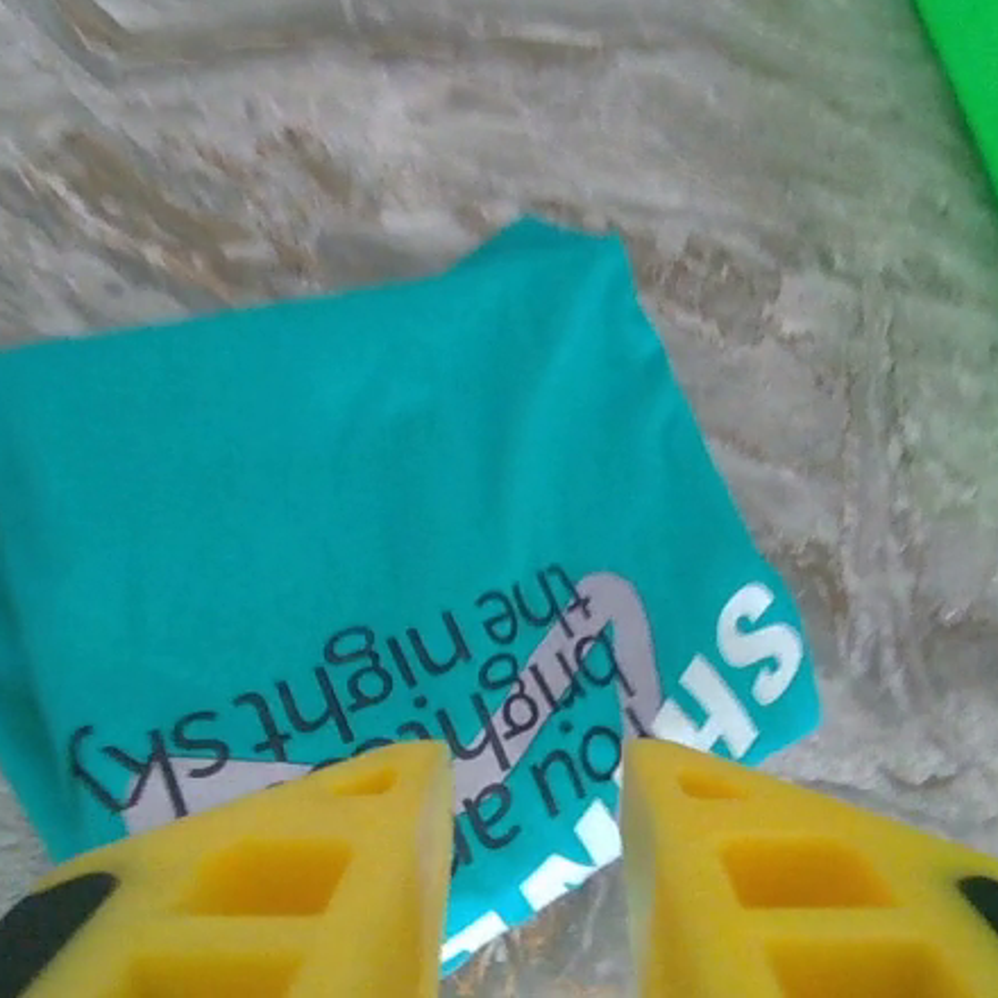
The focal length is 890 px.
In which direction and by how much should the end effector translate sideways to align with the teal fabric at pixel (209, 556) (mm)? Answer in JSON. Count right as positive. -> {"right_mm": -75}
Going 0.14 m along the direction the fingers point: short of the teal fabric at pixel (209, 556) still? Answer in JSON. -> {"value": false}
